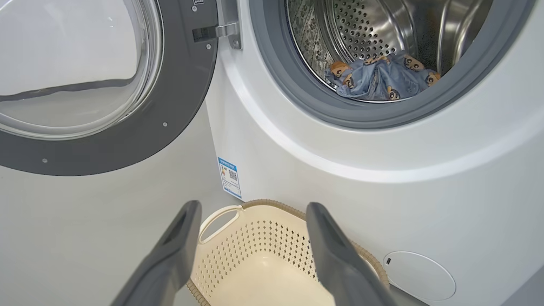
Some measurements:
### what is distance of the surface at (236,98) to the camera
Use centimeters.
Roughly 49 centimeters

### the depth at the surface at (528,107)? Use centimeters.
Roughly 26 centimeters

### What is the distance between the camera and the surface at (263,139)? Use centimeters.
Roughly 50 centimeters

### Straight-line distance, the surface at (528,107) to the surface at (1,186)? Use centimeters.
Roughly 122 centimeters

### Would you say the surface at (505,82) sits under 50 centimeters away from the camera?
Yep

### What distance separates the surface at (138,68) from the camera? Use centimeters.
Roughly 38 centimeters

